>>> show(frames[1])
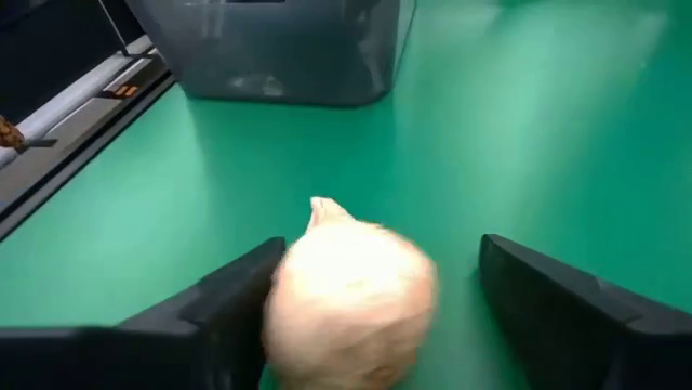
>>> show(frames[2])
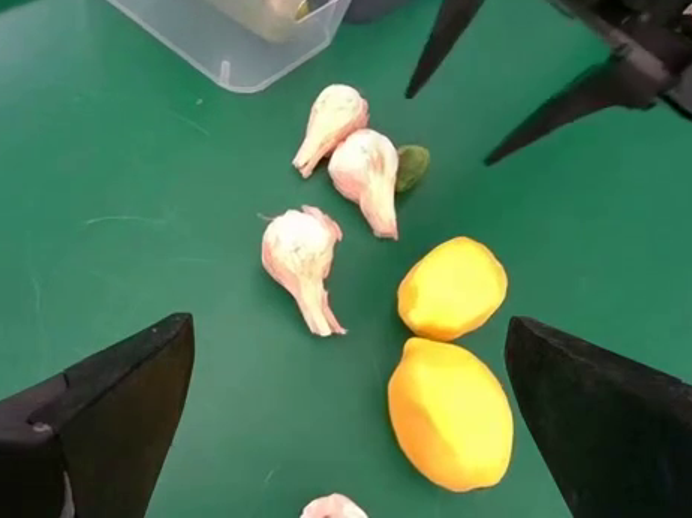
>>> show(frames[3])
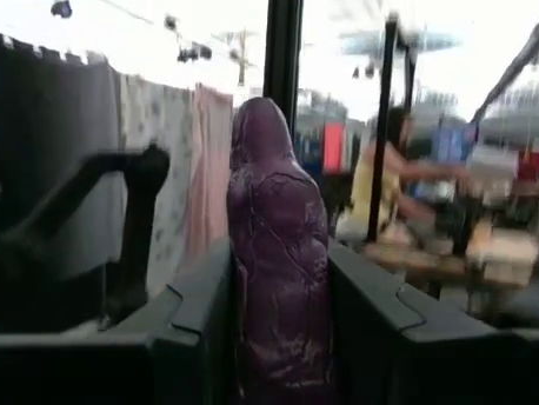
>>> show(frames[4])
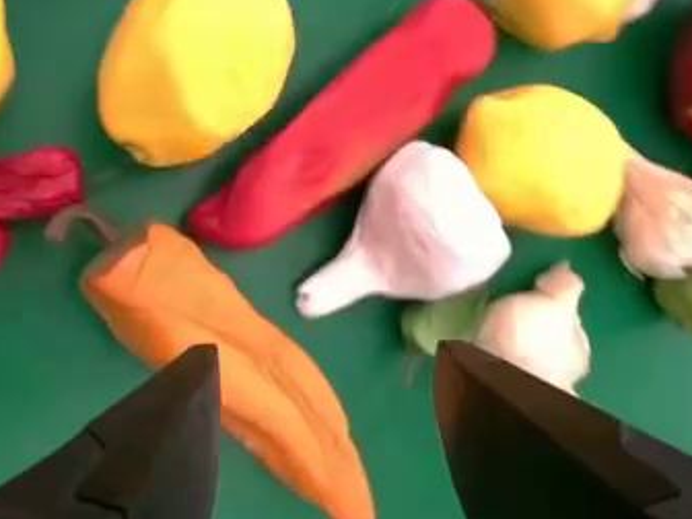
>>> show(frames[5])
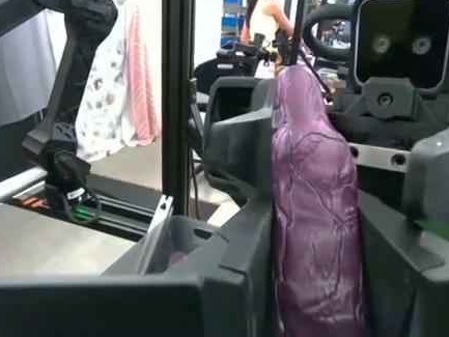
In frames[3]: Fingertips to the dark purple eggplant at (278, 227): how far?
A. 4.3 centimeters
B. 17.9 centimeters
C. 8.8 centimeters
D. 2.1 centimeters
D
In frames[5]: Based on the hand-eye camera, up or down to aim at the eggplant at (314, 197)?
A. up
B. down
A
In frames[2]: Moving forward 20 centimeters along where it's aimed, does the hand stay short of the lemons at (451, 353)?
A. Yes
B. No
B
